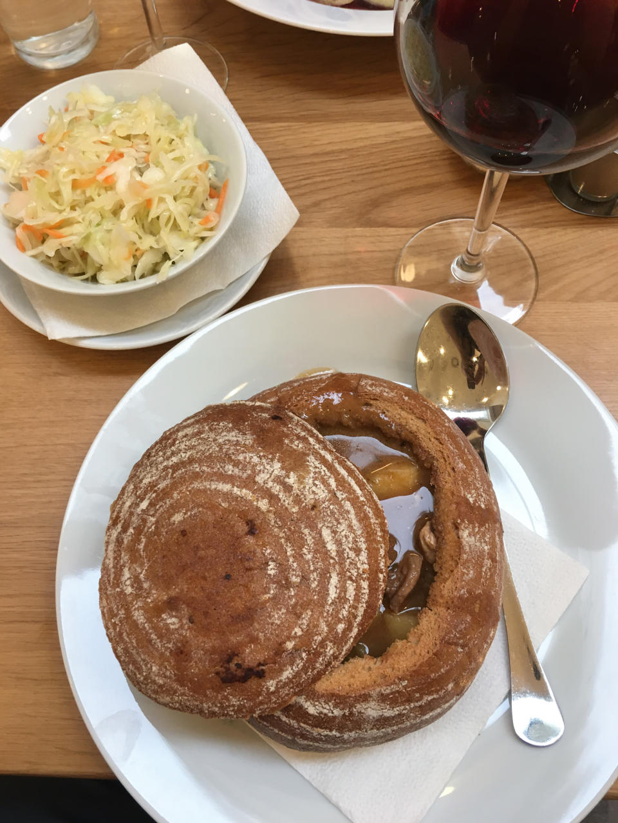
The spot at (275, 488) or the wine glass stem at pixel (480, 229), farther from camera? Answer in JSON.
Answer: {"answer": "wine glass stem at pixel (480, 229)"}
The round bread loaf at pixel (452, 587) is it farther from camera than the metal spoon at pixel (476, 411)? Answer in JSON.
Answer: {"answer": false}
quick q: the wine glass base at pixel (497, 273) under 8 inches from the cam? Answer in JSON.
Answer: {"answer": false}
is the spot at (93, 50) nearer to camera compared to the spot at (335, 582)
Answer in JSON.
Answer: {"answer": false}
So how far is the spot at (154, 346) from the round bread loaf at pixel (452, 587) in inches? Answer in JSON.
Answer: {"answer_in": 7.8}
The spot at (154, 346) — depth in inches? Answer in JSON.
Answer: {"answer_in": 17.7}
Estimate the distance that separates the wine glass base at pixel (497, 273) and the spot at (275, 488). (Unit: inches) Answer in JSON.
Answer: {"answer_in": 7.4}
